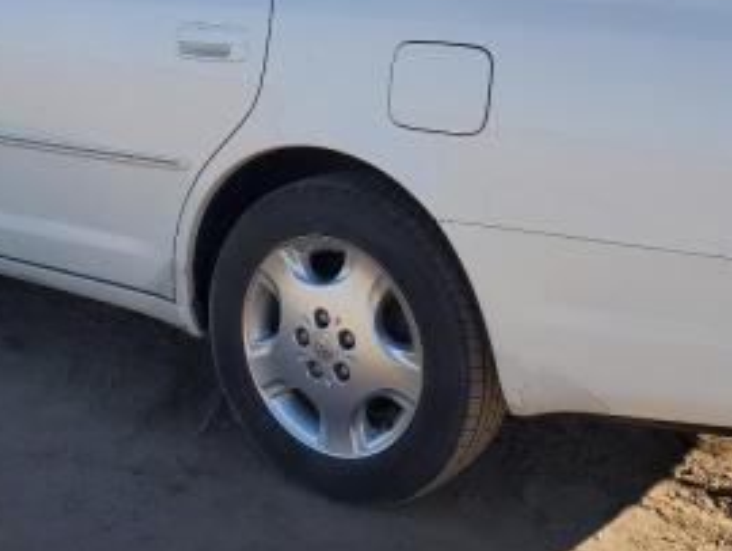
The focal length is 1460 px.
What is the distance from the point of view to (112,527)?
3295mm

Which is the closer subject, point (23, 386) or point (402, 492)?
point (402, 492)

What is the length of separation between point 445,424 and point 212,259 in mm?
791

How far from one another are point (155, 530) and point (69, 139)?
1.00 meters

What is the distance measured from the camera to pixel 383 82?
3047 millimetres

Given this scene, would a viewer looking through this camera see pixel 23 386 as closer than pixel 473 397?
No

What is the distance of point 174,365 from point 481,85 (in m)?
1.61

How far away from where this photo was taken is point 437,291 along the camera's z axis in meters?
3.06

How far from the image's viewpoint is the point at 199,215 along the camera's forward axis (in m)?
3.44

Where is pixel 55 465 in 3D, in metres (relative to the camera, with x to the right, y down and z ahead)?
(-0.76, 0.46, 3.58)

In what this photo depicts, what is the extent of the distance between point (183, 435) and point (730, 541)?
137 cm

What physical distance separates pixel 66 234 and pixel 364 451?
3.30 ft

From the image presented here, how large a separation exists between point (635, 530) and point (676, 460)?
39cm

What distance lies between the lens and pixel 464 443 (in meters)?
3.17

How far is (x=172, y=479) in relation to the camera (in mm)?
3531

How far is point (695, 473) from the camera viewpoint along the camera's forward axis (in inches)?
142

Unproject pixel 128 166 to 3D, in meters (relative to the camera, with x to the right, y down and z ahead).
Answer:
(-0.58, -0.26, 3.52)

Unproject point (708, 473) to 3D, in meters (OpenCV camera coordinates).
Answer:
(0.83, 0.48, 3.61)

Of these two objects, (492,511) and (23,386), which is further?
(23,386)

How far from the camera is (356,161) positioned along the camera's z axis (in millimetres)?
3161

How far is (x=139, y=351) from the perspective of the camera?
4281 millimetres
